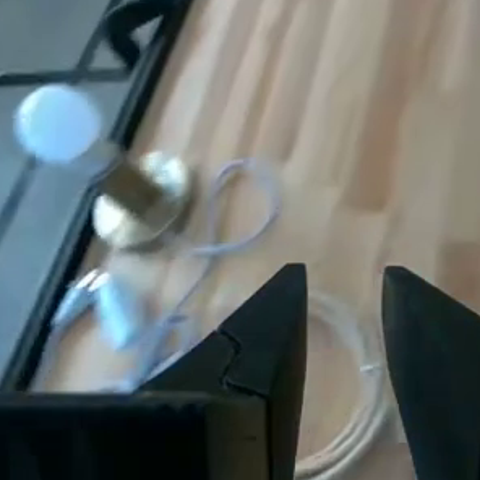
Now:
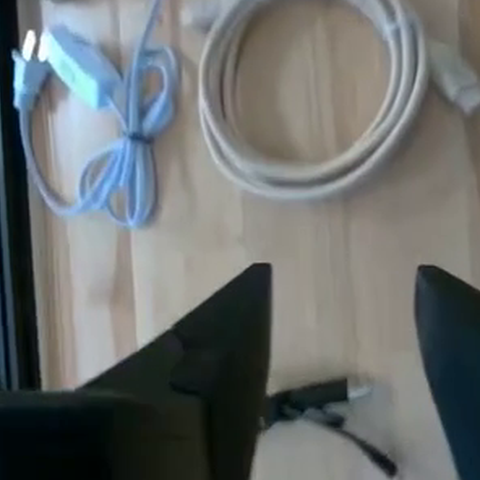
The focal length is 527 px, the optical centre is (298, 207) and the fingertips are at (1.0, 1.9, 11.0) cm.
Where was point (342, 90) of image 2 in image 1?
[320, 401]
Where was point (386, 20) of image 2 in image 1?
[364, 360]
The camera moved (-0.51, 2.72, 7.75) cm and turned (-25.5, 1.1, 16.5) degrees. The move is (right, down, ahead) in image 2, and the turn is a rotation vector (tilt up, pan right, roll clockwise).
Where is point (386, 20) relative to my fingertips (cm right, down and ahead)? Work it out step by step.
In image 1: (364, 360)
Lens distortion: small
Without the rotation = (364, 360) rotated by (25.5, -1.1, -16.5) degrees = (359, 101)
Disparity in y = 101 - 20 = 81 px
Pixels from centre = 101 - 207 = -106 px
Depth = (focal length · move down - pixels from centre · move ahead) / disparity = (527 · 2.72 - (-106) · 7.75) / 81 = (1433.44 - (-821.5)) / 81 = 2254.94 / 81 = 27.8 cm
Right of the camera = (x - centre x) · depth / focal length = (386 - 298) · 27.8 / 527 = 4.6 cm
Down from the camera = (y - centre y) · depth / focal length = (20 - 207) · 27.8 / 527 = -9.9 cm
Offset = (right, down, depth) - fingertips = (4.6, -9.9, 27.8) - (1.0, 1.9, 11.0) = (3.6, -11.8, 16.8) cm
Between the fingers? no
